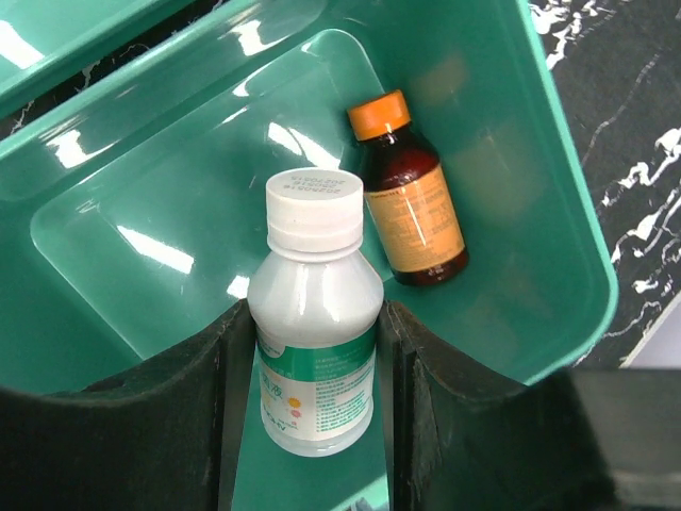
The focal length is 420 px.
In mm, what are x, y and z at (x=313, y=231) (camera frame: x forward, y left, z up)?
(113, 8, 8)

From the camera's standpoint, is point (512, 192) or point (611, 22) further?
point (611, 22)

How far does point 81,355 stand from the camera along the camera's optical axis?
0.668ft

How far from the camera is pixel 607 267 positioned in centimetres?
14.7

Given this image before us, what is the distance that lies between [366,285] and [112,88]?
0.08m

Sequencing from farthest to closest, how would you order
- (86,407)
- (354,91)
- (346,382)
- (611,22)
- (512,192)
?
(611,22) → (354,91) → (512,192) → (346,382) → (86,407)

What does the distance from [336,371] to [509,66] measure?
0.356 ft

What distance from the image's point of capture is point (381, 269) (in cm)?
26.3

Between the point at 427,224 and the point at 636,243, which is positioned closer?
the point at 427,224

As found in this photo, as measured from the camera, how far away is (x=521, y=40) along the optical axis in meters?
0.12

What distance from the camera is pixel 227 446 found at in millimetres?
99

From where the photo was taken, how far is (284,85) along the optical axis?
0.22 m

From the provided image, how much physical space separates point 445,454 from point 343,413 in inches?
3.03

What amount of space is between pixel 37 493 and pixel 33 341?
171 millimetres

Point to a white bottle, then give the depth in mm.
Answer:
[316, 319], 120 mm

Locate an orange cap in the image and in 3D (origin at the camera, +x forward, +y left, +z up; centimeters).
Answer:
(380,116), at (20.2, -1.9, 6.9)

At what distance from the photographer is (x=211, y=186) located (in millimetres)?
227

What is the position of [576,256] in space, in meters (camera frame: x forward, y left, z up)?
(0.157, -0.088, 0.001)

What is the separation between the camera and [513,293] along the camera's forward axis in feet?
0.64
